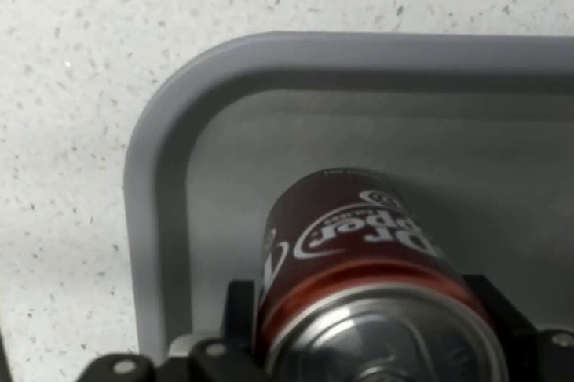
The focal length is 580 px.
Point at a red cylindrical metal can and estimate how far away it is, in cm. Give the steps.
Pixel: (374, 329)
Opposite edges: (261, 297), (479, 303)
Size in pixels = √((479 - 261)² + (303 - 297)²) = 218 px
Physical size ≈ 5.2 cm
Distance = focal length · physical size / size in pixels = 580 · 5.2 / 218 = 13.8 cm
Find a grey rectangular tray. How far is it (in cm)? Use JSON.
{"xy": [513, 123], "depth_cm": 20.6}
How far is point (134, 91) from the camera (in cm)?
21.2
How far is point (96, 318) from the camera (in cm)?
25.6
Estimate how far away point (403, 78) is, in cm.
19.8
